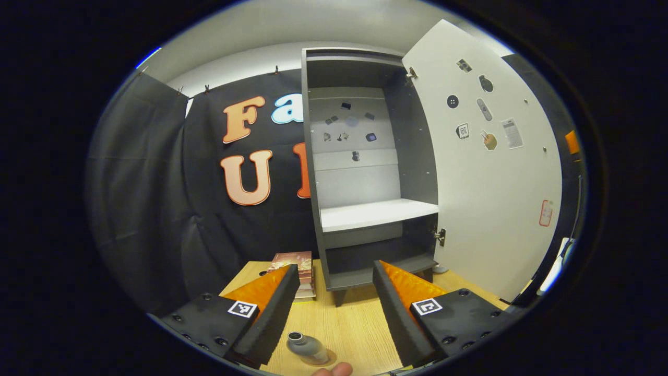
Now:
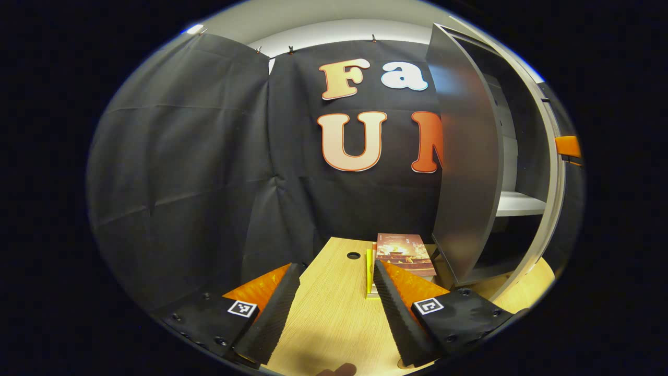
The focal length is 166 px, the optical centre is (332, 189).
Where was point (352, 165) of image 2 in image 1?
[250, 200]
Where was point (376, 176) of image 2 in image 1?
[270, 206]
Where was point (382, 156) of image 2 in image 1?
[272, 189]
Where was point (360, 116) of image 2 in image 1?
[251, 156]
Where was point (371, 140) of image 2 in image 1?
[261, 176]
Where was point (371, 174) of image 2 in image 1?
[267, 205]
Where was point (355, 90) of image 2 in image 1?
[248, 131]
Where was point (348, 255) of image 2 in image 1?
[260, 275]
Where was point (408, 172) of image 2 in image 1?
[295, 199]
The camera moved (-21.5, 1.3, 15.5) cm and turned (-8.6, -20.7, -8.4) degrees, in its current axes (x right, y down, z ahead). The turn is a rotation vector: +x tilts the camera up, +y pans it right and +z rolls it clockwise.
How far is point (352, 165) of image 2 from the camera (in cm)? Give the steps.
Same point in image 1: (250, 200)
Lens distortion: too large to triangulate
Estimated depth ≈ 76.4 cm
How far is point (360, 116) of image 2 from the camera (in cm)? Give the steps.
Same point in image 1: (251, 156)
Lens distortion: too large to triangulate
Estimated depth ≈ 69.7 cm
